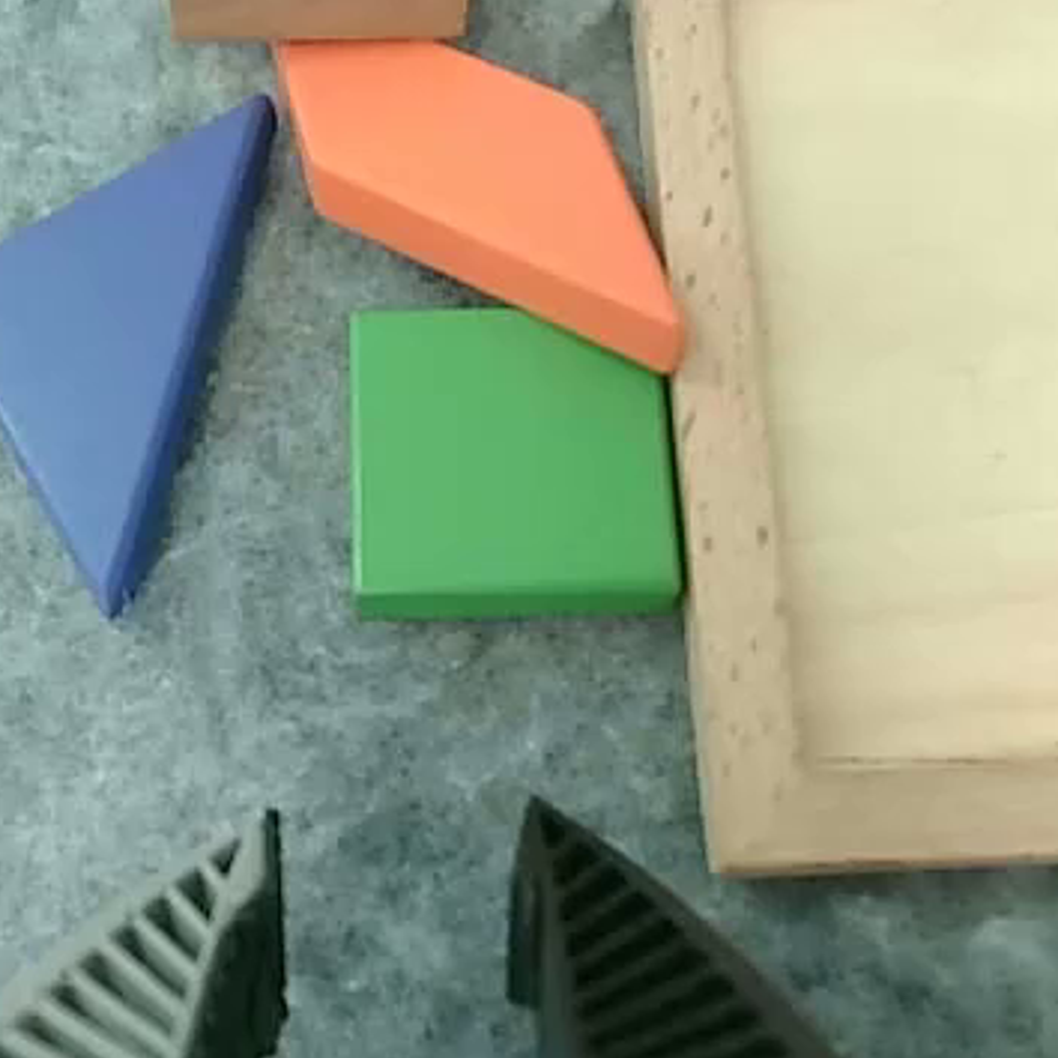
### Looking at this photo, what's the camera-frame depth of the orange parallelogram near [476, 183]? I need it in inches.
Approximately 5.8 in.

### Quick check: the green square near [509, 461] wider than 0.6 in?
Yes.

